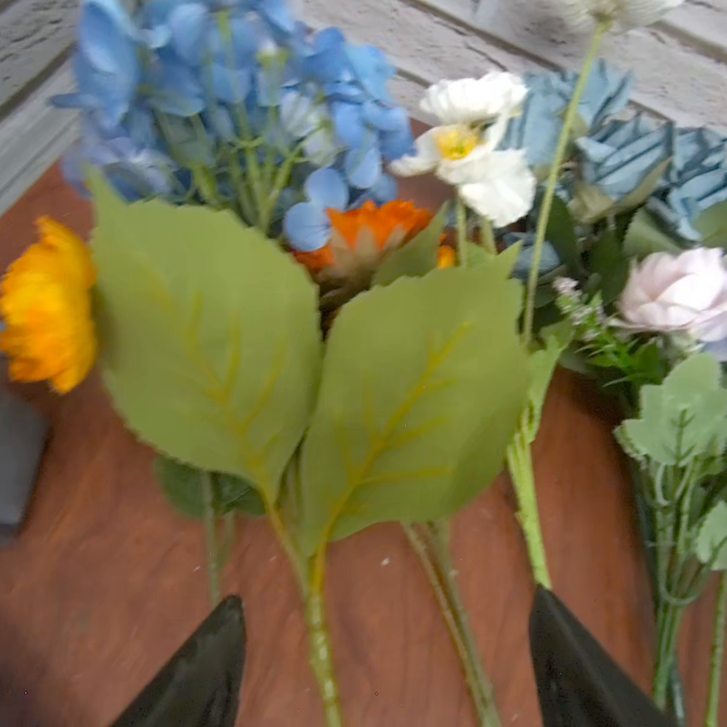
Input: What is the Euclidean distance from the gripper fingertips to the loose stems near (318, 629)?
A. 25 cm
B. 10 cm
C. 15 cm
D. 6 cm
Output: B.
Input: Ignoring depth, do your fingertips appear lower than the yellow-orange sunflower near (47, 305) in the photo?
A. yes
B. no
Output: A.
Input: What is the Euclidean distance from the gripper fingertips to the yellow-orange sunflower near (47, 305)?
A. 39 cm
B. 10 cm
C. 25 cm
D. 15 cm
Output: D.
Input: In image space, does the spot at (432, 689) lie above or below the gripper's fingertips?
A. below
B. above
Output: A.
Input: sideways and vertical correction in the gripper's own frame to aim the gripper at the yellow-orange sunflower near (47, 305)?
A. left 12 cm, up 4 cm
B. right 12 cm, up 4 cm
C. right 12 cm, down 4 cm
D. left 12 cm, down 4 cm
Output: A.
